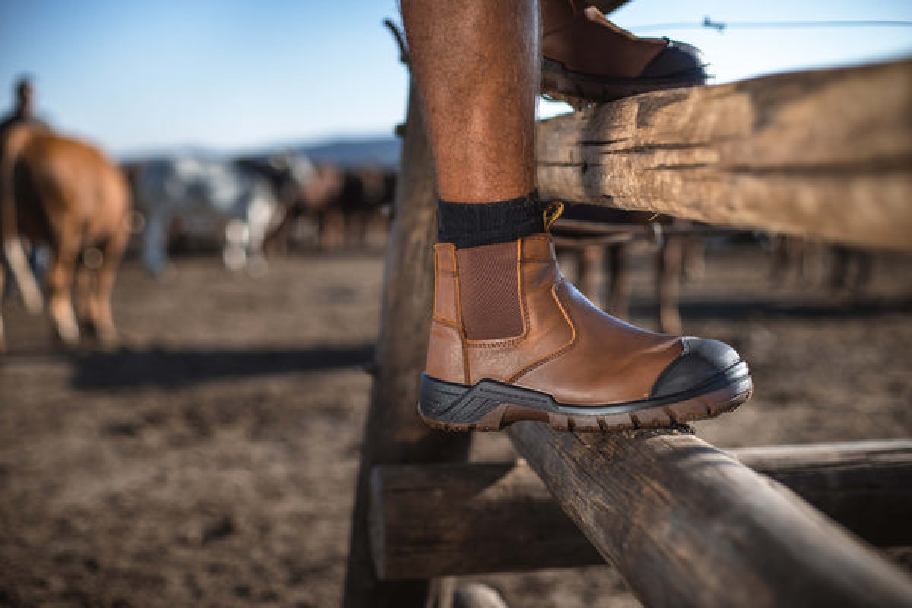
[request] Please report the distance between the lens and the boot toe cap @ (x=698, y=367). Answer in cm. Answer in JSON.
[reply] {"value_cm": 57.6}
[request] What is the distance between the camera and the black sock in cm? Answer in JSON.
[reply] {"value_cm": 61.8}
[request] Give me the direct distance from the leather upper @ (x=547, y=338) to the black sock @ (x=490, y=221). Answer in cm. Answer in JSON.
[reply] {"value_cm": 12.3}
